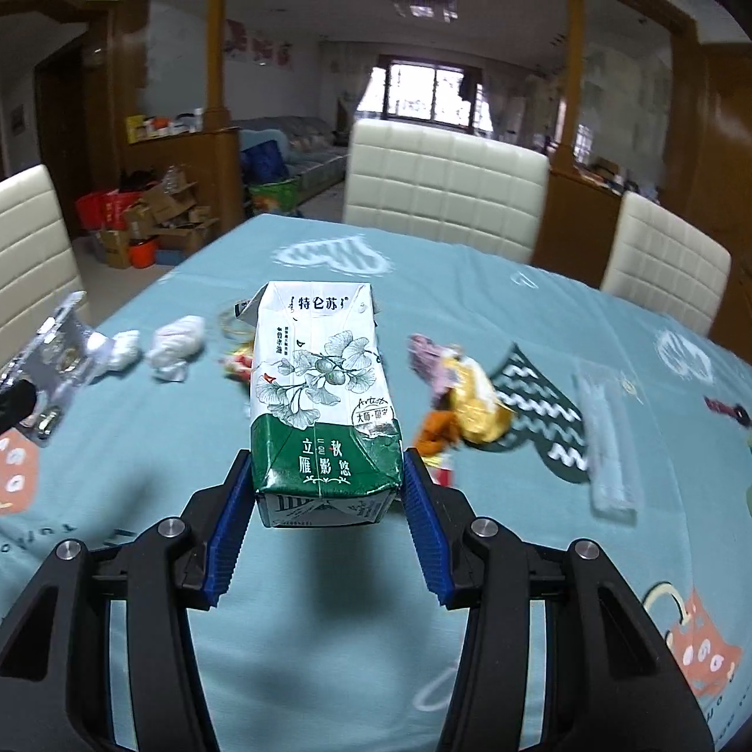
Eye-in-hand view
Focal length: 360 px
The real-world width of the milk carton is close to 1.9 inches.
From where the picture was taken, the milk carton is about 4.3 inches away.
